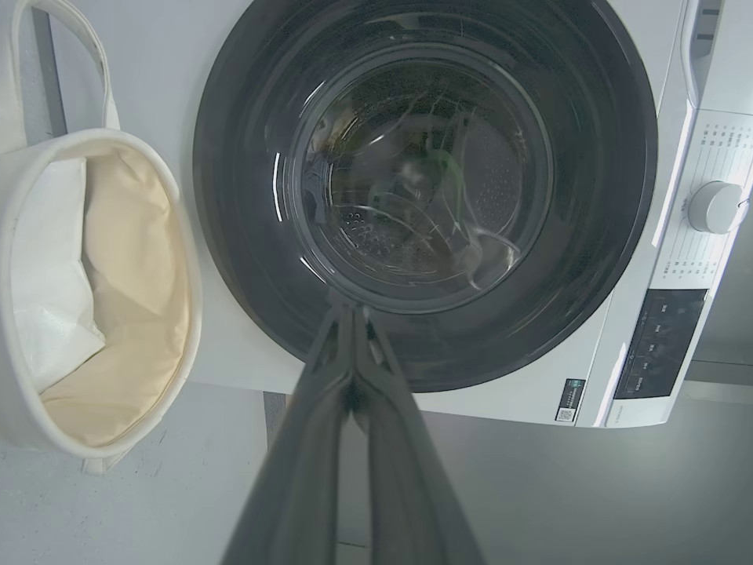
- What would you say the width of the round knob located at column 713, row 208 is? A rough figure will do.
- Probably around 6 centimeters.
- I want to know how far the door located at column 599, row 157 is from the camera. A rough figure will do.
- That's 39 centimeters.
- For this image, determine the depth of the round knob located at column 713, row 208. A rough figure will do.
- That's 40 centimeters.
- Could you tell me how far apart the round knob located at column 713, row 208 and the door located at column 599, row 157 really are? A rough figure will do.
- It's about 14 centimeters.
